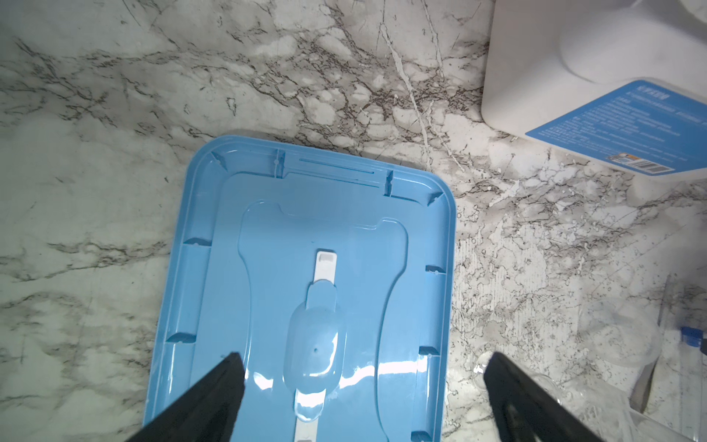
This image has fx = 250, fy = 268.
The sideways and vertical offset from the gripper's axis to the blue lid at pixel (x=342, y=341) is 2 cm left and 10 cm down.
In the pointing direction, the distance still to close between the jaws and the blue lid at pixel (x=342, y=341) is 10 cm.
